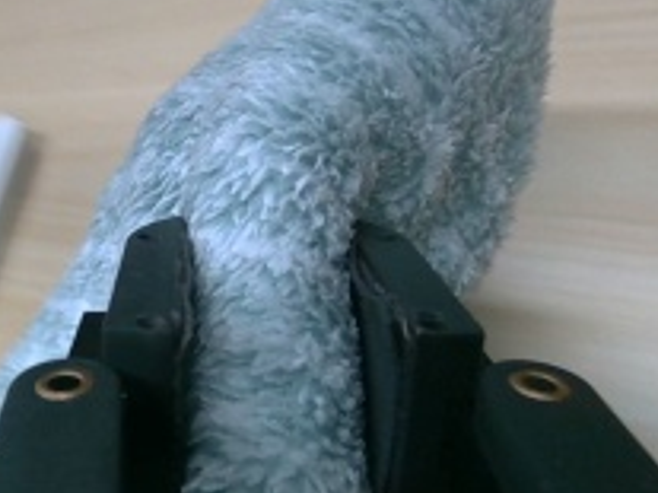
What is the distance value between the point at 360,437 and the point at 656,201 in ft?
0.389

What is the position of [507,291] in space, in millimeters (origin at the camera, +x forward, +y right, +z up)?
(170, 40, -10)

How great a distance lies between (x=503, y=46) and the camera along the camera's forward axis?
0.434 feet

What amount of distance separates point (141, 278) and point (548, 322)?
10.9cm

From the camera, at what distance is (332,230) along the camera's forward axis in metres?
0.091

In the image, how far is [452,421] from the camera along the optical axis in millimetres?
75

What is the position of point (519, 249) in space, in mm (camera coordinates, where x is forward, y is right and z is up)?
(175, 44, -1)

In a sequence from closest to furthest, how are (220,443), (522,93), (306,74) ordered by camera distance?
(220,443), (306,74), (522,93)

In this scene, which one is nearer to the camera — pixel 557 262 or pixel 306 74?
pixel 306 74

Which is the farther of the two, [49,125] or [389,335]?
[49,125]

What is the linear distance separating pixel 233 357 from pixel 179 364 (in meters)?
0.011

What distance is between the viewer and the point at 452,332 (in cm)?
7.3

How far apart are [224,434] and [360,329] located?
0.070 feet

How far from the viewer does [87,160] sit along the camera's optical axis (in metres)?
0.248

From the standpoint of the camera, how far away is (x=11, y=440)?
56mm

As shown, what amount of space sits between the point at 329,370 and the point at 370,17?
5.8 cm

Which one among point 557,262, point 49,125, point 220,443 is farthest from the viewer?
point 49,125

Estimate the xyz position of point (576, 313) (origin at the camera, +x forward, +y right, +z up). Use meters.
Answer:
(0.162, 0.052, -0.014)

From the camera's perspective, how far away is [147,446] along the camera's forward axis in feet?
0.229

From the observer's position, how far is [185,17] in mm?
284

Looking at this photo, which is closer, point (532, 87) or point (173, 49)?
point (532, 87)

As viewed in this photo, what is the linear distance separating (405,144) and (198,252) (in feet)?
0.126

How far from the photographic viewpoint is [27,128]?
25.6 centimetres
